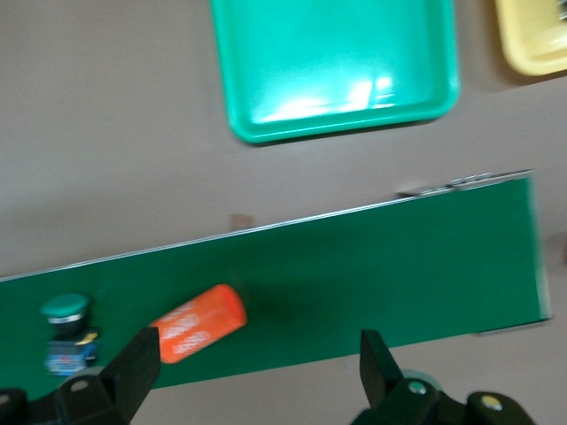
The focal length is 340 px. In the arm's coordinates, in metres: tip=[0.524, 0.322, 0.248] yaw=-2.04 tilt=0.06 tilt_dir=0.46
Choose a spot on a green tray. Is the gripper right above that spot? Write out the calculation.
Green tray: pixel (312, 66)
Spot straight below the gripper: (282, 258)
Gap right in the picture ≈ 0.035 m
Gap up in the picture ≈ 0.208 m
Picture right, in the arm's axes = (cos(yaw), sin(yaw)) = (cos(-2.04), sin(-2.04)) = (-0.452, -0.892)
Picture up, in the arm's axes = (-sin(yaw), cos(yaw)) = (0.892, -0.452)
Move = gap right · picture right + gap up · picture up = 0.035 · (-0.452, -0.892) + 0.208 · (0.892, -0.452) = (0.170, -0.125) m
Goal = tip + move = (0.524, 0.322) + (0.170, -0.125) = (0.694, 0.197) m
Distance to move = √(0.170² + (-0.125)²) = 0.211 m
Lined up (within 0.02 m)? 0.211 ≥ 0.02, so no
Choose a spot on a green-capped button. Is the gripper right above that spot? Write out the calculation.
Green-capped button: pixel (64, 305)
Spot straight below the gripper: (282, 258)
Gap right in the picture ≈ -0.226 m
Gap up in the picture ≈ -0.046 m
Picture right, in the arm's axes = (cos(yaw), sin(yaw)) = (cos(-2.04), sin(-2.04)) = (-0.452, -0.892)
Picture up, in the arm's axes = (-sin(yaw), cos(yaw)) = (0.892, -0.452)
Move = gap right · picture right + gap up · picture up = -0.226 · (-0.452, -0.892) + (-0.046) · (0.892, -0.452) = (0.061, 0.222) m
Goal = tip + move = (0.524, 0.322) + (0.061, 0.222) = (0.585, 0.544) m
Distance to move = √(0.061² + 0.222²) = 0.230 m
Lined up (within 0.02 m)? 0.230 ≥ 0.02, so no
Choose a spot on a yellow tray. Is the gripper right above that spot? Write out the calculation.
Yellow tray: pixel (532, 27)
Spot straight below the gripper: (282, 258)
Gap right in the picture ≈ 0.279 m
Gap up in the picture ≈ 0.243 m
Picture right, in the arm's axes = (cos(yaw), sin(yaw)) = (cos(-2.04), sin(-2.04)) = (-0.452, -0.892)
Picture up, in the arm's axes = (-sin(yaw), cos(yaw)) = (0.892, -0.452)
Move = gap right · picture right + gap up · picture up = 0.279 · (-0.452, -0.892) + 0.243 · (0.892, -0.452) = (0.091, -0.359) m
Goal = tip + move = (0.524, 0.322) + (0.091, -0.359) = (0.615, -0.037) m
Distance to move = √(0.091² + (-0.359)²) = 0.370 m
Lined up (within 0.02 m)? 0.370 ≥ 0.02, so no
